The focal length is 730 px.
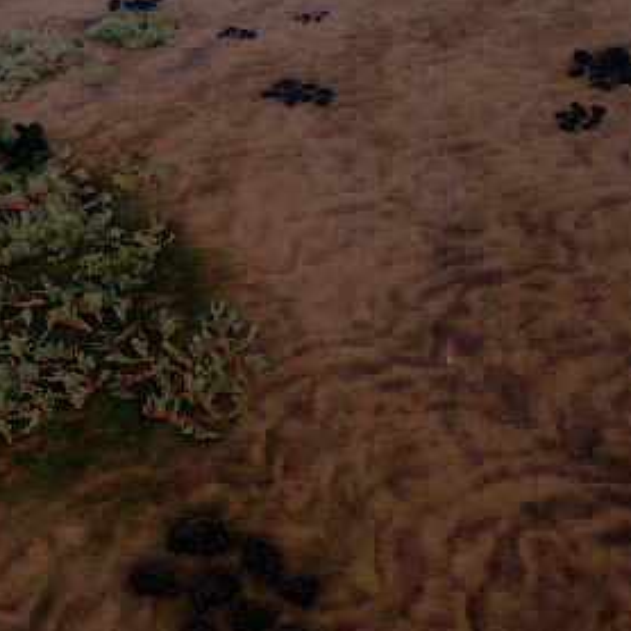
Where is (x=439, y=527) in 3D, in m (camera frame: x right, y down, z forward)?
(0.57, 1.05, 3.73)

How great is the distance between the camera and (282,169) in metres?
6.68

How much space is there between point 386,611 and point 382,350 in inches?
69.9

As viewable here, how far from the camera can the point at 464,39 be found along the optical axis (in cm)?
884

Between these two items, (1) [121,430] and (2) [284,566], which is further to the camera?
(1) [121,430]

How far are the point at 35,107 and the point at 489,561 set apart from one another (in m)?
7.03

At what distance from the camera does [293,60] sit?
8728 millimetres

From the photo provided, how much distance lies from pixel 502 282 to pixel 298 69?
4411 millimetres

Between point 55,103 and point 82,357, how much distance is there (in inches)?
188

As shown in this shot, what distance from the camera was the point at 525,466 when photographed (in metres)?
4.06

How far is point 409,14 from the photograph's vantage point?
9702 mm

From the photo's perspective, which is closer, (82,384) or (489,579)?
(489,579)

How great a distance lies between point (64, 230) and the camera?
582 cm

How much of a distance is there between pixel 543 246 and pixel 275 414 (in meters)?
2.52

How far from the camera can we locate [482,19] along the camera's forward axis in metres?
9.25

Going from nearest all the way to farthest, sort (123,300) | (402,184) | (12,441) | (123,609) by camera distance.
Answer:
(123,609) < (12,441) < (123,300) < (402,184)

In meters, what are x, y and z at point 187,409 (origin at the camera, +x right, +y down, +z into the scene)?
(-0.81, 0.57, 4.36)

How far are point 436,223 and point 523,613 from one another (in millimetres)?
3255

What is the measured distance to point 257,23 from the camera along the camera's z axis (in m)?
9.90

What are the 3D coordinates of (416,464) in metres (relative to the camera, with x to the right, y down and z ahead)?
(0.50, 0.80, 4.06)

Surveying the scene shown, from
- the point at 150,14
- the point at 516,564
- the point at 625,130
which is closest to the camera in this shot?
the point at 516,564

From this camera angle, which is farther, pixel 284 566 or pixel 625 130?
pixel 625 130

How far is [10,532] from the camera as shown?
12.0 feet
